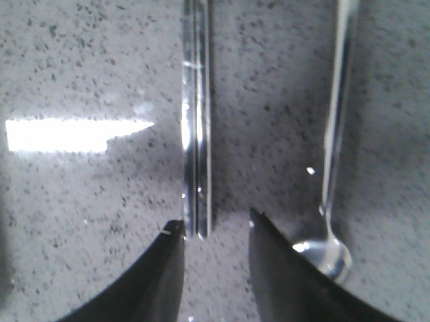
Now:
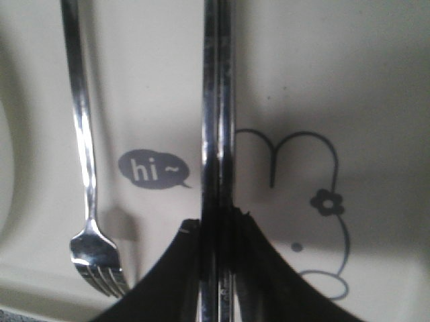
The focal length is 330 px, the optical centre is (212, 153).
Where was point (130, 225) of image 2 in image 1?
out of view
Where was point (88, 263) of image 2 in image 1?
out of view
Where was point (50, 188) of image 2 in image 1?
out of view
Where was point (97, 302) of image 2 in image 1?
out of view
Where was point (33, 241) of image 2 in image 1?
out of view
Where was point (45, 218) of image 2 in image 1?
out of view
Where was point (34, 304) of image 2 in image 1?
out of view
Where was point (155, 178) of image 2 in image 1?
out of view
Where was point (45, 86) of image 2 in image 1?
out of view
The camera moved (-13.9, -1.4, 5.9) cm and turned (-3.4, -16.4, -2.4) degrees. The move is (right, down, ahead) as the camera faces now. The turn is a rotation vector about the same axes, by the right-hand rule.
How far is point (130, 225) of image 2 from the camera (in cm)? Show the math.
Same point in image 1: out of view, so can't triangulate
Depth ≈ 15.6 cm
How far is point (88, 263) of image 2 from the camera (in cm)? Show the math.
Same point in image 1: out of view, so can't triangulate
Depth ≈ 14.9 cm
